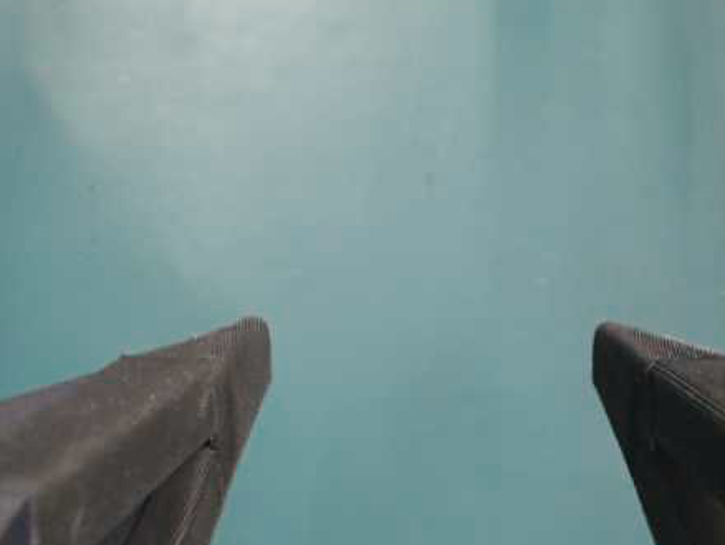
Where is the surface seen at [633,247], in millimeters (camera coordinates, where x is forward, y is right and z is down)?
(291, 75, -7)

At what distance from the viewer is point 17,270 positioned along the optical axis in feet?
0.946

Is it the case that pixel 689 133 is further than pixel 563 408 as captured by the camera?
Yes

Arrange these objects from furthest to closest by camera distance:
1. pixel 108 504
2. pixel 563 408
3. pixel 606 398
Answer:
1. pixel 563 408
2. pixel 606 398
3. pixel 108 504

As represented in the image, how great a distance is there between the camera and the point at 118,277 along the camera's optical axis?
0.942 ft

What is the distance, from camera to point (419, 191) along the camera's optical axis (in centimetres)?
30.1

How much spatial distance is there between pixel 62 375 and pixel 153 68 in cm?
10.3

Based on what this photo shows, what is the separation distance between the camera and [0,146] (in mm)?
309

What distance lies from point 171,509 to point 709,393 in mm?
69

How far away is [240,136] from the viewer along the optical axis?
12.24 inches

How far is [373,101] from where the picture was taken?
31.7 cm

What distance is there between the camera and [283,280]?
28.6 cm

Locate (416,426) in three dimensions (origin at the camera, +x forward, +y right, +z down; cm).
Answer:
(26.5, 1.4, 3.9)

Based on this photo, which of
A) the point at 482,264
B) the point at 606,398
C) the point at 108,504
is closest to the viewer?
the point at 108,504

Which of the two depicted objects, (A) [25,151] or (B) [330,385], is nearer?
(B) [330,385]

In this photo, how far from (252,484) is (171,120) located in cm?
11.6

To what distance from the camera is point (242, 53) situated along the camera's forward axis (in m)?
0.327

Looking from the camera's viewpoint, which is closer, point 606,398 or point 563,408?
point 606,398

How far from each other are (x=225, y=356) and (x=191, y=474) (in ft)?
0.054

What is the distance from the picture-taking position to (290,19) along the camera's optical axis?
33.4 cm

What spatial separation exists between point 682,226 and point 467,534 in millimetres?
109

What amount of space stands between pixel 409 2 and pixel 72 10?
0.106m

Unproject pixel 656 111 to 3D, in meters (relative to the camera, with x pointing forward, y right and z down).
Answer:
(0.315, 0.088, -0.048)
